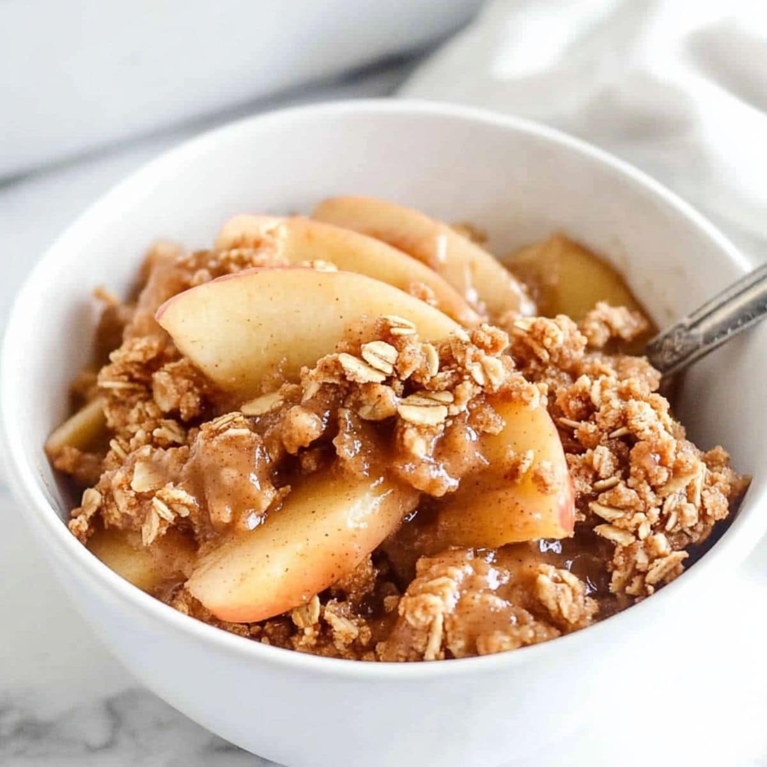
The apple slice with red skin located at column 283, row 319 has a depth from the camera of 30.7 cm.
